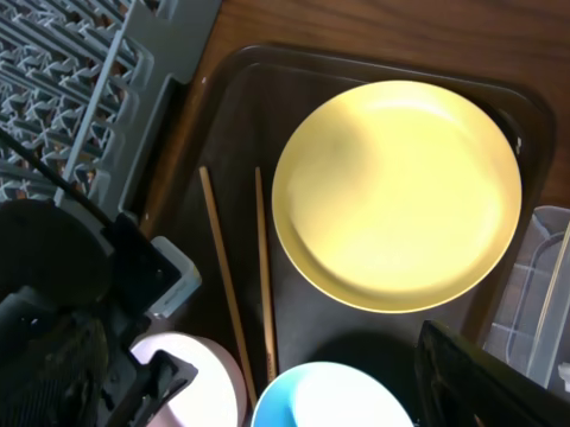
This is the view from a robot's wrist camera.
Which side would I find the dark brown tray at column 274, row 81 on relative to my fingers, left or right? right
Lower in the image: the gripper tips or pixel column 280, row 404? pixel column 280, row 404
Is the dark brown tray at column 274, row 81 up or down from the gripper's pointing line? up
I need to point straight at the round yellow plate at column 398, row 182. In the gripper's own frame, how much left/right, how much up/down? 11.5 centimeters to the right, 3.8 centimeters down
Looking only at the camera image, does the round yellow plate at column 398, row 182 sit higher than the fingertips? yes
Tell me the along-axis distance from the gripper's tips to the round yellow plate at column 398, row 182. about 22.8 centimeters
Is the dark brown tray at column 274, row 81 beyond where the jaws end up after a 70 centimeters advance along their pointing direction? no
